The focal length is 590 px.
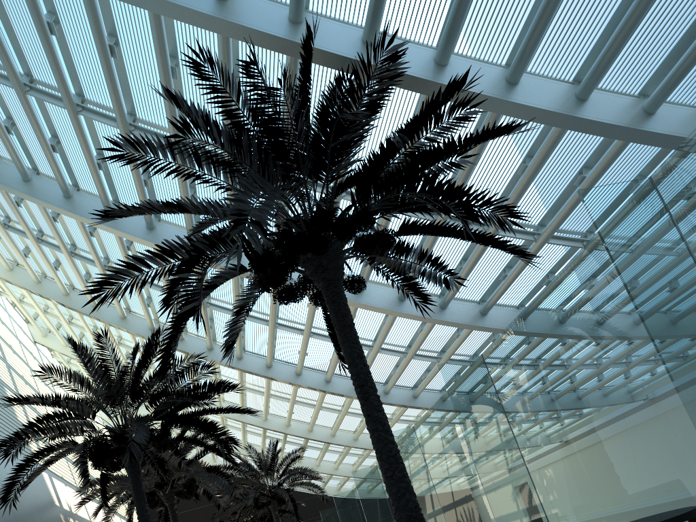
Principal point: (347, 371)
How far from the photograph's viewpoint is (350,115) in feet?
16.0

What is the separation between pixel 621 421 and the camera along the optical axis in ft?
14.3

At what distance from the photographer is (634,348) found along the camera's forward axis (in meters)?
4.05

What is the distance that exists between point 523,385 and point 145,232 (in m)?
10.1

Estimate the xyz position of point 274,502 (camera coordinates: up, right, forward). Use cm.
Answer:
(-540, -303, 2435)

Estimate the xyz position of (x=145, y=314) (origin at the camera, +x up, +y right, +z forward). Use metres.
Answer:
(1.69, -6.01, 17.56)

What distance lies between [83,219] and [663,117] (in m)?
11.1

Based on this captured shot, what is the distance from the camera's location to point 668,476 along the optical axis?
402 cm

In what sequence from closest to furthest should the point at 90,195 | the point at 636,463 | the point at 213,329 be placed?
the point at 636,463, the point at 90,195, the point at 213,329

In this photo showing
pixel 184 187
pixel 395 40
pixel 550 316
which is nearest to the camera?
pixel 550 316

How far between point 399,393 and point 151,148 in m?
13.7

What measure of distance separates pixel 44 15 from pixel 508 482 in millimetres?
9124

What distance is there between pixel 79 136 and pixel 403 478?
8971 mm

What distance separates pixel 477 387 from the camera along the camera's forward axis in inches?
239

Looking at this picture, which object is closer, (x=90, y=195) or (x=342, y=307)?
(x=342, y=307)

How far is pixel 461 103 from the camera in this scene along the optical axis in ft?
22.5

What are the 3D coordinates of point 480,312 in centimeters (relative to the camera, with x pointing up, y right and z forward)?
(134, 302, 1346)

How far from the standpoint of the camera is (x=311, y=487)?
25007 mm

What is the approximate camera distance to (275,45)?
7.49 m

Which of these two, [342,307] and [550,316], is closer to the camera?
[550,316]

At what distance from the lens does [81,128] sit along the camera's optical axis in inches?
417

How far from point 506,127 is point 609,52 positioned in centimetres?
246

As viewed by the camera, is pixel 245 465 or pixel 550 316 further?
pixel 245 465
